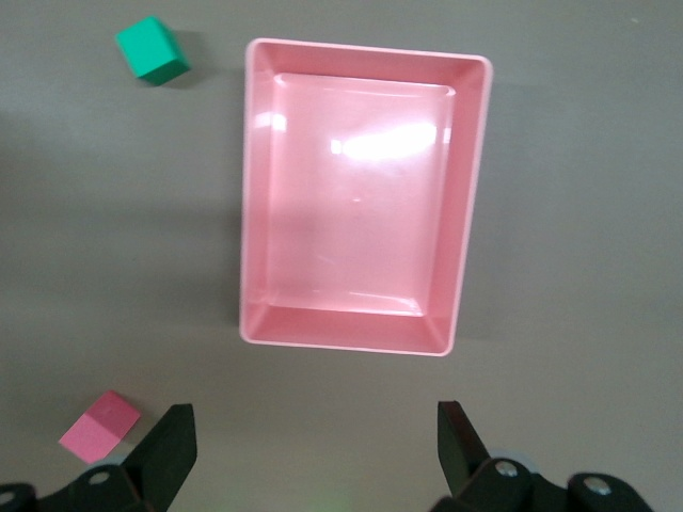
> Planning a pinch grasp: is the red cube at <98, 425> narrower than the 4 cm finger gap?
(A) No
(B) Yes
A
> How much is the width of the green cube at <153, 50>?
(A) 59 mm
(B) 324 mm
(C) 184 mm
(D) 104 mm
A
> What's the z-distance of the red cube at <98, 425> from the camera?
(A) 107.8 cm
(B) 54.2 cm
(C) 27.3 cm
B
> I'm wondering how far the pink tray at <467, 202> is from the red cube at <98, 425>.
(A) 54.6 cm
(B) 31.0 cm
A
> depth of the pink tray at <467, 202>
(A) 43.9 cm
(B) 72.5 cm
A
